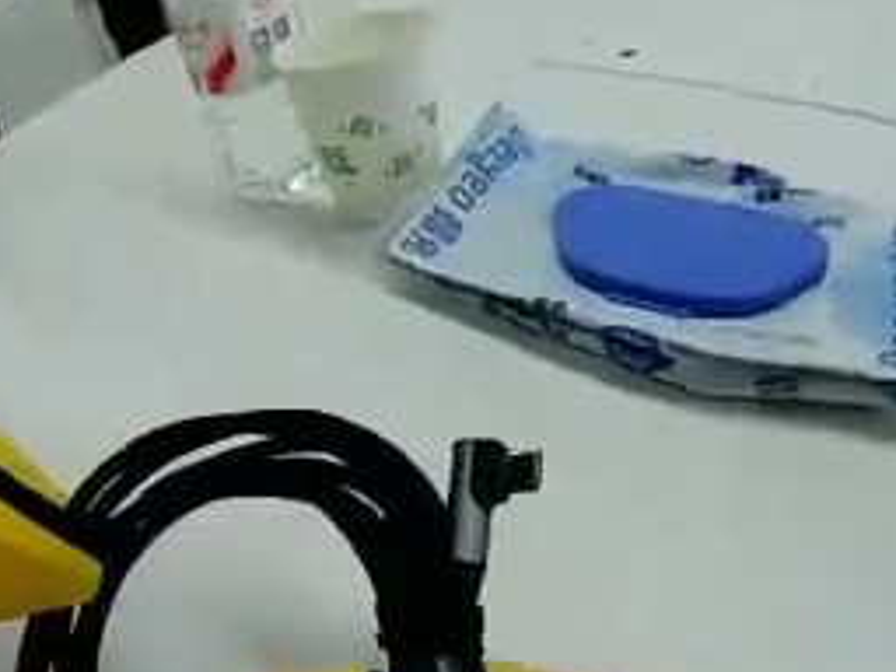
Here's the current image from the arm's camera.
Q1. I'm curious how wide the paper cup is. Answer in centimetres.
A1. 6.0 centimeters.

